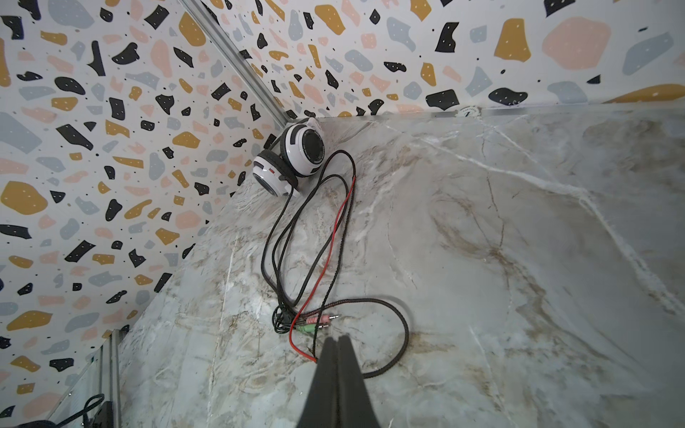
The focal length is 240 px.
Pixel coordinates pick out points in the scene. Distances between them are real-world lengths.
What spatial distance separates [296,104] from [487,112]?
20.22 inches

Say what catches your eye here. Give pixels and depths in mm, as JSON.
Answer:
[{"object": "white headphones", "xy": [296, 155], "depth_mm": 460}, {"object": "speckled wall", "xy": [111, 148], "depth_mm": 562}, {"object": "green plug", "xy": [308, 329], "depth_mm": 319}, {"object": "table", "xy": [519, 259], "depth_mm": 243}]

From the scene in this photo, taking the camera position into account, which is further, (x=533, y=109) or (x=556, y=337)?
(x=533, y=109)

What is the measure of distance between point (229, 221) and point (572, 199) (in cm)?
63.6

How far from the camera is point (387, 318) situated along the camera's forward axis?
28.0cm

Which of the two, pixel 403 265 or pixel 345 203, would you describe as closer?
pixel 403 265

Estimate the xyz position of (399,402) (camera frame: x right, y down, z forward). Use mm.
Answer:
(60, 173, 232)

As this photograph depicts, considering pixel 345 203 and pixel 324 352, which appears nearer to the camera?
pixel 324 352

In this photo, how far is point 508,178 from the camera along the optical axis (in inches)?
11.56

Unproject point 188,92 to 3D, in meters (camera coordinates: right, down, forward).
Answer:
(-0.394, -0.296, 0.635)

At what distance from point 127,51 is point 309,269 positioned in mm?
631

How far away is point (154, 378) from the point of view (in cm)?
44.2

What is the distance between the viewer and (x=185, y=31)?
603 millimetres

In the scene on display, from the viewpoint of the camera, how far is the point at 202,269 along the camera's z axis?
557mm

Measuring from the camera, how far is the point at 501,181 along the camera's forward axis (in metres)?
0.297

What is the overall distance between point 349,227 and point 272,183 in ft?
0.604

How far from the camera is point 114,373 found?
1.698 feet

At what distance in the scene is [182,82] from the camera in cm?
62.2
